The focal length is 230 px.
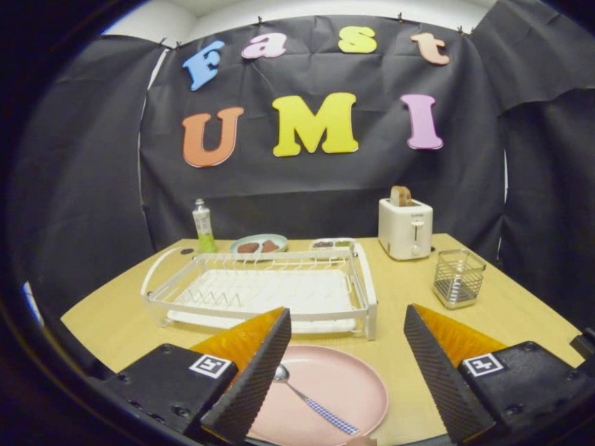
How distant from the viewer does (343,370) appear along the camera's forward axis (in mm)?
234

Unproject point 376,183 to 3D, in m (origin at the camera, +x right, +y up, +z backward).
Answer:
(0.309, 0.183, -0.852)

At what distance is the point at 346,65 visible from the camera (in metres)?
0.779

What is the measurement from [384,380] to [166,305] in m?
0.358

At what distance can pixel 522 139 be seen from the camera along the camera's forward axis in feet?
1.700

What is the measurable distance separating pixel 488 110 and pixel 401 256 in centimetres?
94.8

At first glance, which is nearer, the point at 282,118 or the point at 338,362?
the point at 338,362

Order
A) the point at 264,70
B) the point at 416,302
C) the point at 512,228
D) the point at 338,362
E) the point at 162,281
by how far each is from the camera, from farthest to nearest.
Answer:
the point at 264,70 → the point at 512,228 → the point at 162,281 → the point at 416,302 → the point at 338,362

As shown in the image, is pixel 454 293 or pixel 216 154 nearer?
pixel 454 293

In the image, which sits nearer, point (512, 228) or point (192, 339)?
point (192, 339)

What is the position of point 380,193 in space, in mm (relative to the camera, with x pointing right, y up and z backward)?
(326, 136, -860)

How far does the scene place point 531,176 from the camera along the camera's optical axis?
1.687 feet

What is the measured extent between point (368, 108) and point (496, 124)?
64.5 cm

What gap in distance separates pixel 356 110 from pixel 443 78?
0.495 metres

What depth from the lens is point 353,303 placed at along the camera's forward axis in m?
0.398

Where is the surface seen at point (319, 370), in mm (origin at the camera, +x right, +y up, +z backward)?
(14, -226, -241)

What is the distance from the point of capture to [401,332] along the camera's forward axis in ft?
0.972

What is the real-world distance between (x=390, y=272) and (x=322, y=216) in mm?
454

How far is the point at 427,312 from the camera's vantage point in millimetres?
109

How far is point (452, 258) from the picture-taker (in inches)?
13.39

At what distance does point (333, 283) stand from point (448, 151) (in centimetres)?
82.0

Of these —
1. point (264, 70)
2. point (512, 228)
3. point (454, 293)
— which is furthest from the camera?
point (264, 70)

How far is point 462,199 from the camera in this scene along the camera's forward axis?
80.3 centimetres
